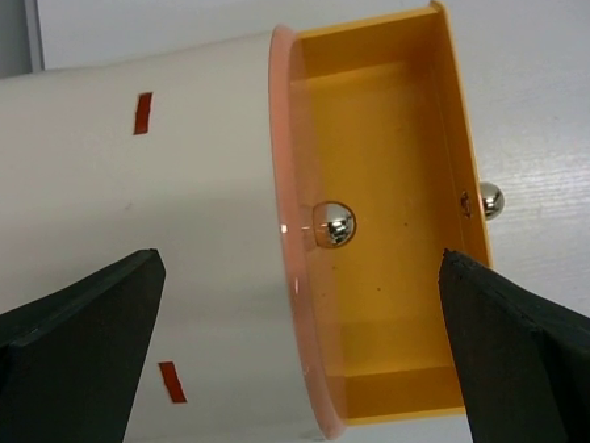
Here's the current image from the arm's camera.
Camera-to-surface at 447,189 range? Give it in inches.
Answer:
13.2
How far is the surface at 539,28 from me, looking through this camera? Give it in inches.
Answer:
16.5
What's the distance between the surface at 539,28 and the surface at 553,287? Give it in inches.
Answer:
8.6
Which is at less depth: the surface at 79,30 or the surface at 63,413?
Answer:
surface at 63,413
Say the depth of the surface at 553,287. Give it in inches.
Answer:
16.5
The surface at 242,72 nearer to the lens than the surface at 556,212? Return a boolean.
Answer:
true
